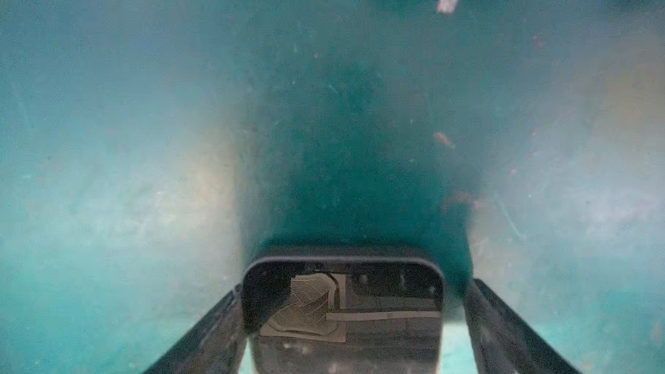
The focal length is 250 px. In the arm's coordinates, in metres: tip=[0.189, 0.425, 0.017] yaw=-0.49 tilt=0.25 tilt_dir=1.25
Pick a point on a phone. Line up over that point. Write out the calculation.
Phone: at (342, 318)
Where the gripper would land: (350, 296)
Offset right in the picture ≈ -0.002 m
Offset up in the picture ≈ -0.003 m
Picture right, in the arm's axes = (cos(yaw), sin(yaw)) = (cos(-0.49), sin(-0.49)) = (0.882, -0.471)
Picture up, in the arm's axes = (-sin(yaw), cos(yaw)) = (0.471, 0.882)
Move = offset right · picture right + offset up · picture up = -0.002 · (0.882, -0.471) + (-0.003) · (0.471, 0.882) = (-0.003, -0.002) m
New position = tip + move = (0.189, 0.425) + (-0.003, -0.002) = (0.186, 0.423) m
Length of the move = √((-0.003)² + (-0.002)²) = 0.004 m
Already lined up (within 0.02 m)? 0.004 < 0.02, so yes
